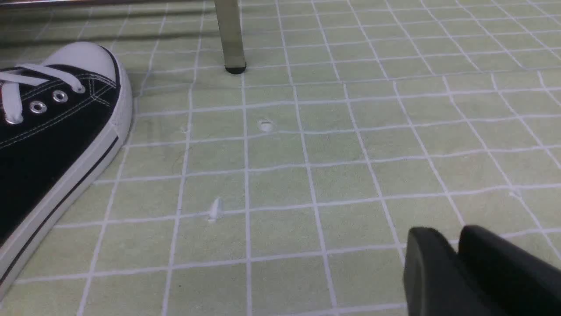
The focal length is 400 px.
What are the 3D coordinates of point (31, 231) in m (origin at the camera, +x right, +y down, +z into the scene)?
(-0.165, 0.042, 0.256)

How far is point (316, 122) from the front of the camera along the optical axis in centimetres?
35.9

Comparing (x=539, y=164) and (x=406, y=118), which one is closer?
(x=539, y=164)

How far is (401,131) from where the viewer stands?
1.142ft

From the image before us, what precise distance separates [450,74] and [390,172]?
16.8cm

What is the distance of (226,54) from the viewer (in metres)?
0.41

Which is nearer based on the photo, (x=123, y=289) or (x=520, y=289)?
(x=520, y=289)

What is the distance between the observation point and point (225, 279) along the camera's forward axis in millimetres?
246

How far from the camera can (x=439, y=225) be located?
0.895 feet

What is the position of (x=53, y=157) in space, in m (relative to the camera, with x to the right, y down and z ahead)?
(-0.162, -0.005, 0.275)

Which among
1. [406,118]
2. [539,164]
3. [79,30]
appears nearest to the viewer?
[539,164]

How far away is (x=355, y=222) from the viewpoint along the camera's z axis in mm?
276

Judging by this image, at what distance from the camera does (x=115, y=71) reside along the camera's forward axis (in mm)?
348

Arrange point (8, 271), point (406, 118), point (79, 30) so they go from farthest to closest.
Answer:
1. point (79, 30)
2. point (406, 118)
3. point (8, 271)

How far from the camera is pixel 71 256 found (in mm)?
260

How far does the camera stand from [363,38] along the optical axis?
47.7 cm

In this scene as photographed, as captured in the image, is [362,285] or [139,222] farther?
[139,222]

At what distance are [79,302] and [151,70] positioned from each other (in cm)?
26.7

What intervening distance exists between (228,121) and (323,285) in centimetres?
18.2

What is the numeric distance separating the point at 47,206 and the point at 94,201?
1.29 inches

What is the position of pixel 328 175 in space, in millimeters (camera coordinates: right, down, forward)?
(31, 8, 310)

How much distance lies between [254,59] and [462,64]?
22.5 cm

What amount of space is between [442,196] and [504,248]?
206 mm
